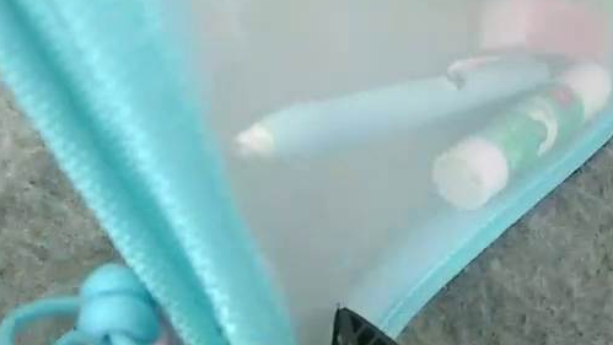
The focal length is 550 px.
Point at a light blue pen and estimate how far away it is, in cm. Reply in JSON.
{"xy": [317, 125], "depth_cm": 17.5}
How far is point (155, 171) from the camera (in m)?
0.075
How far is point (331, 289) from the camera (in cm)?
16.9
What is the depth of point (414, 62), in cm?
18.0
